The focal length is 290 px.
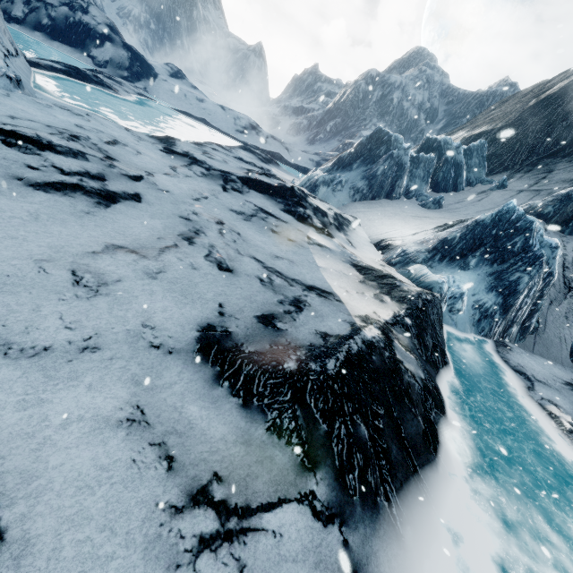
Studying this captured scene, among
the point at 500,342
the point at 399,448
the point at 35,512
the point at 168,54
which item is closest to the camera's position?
the point at 35,512

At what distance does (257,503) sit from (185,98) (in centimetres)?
4799

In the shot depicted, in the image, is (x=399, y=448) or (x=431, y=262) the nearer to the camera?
(x=399, y=448)

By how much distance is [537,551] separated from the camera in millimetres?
5309

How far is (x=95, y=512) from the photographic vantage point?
9.11ft

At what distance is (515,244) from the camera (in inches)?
621

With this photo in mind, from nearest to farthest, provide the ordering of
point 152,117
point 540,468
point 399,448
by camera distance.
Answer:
point 399,448, point 540,468, point 152,117

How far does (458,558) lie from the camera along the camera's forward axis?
14.7 ft

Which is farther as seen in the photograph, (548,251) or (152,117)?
(152,117)

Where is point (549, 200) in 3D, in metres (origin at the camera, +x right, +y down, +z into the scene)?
(18.20, -5.98, 19.84)

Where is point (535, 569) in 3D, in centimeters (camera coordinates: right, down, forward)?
(433, 493, 498)

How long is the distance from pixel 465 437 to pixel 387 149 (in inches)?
992

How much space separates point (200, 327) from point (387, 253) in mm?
14629

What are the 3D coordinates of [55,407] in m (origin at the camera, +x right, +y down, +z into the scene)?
(-2.73, 1.43, 3.38)

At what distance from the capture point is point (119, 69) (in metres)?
35.6

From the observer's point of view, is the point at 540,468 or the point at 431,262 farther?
the point at 431,262

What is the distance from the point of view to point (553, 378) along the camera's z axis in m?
12.2

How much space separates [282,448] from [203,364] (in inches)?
71.1

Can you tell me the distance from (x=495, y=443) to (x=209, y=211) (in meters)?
11.2

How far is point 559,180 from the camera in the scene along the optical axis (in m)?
26.8

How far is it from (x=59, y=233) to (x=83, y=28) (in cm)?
4553

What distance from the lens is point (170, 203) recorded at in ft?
31.5

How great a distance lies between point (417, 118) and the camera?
2453 inches
